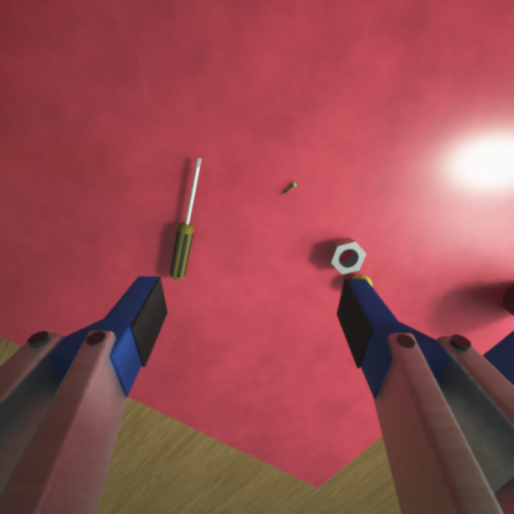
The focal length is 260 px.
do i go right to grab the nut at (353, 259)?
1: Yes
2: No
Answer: 1
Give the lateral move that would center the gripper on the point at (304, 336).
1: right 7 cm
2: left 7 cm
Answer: 1
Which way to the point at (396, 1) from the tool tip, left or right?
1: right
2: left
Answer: 1
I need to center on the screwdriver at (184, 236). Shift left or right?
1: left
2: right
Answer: 1
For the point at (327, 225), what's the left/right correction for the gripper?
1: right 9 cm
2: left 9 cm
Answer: 1
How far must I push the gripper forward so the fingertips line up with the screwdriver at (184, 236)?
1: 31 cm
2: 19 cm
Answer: 2
